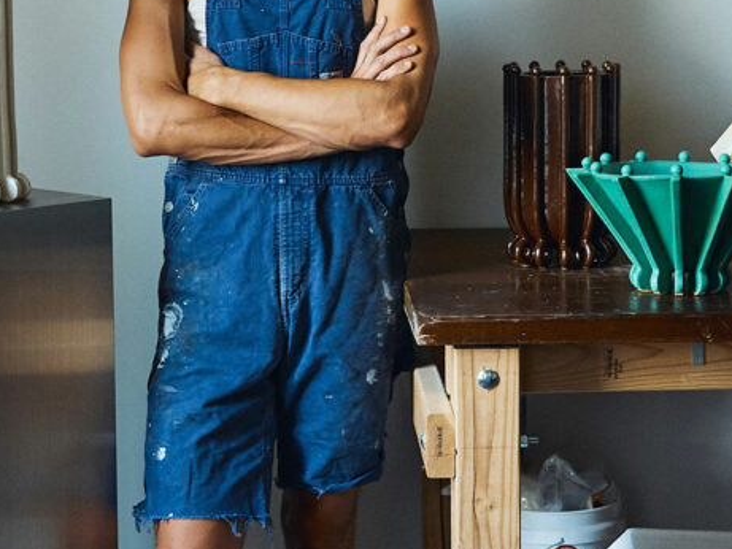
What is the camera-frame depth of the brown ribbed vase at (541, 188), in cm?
223.0
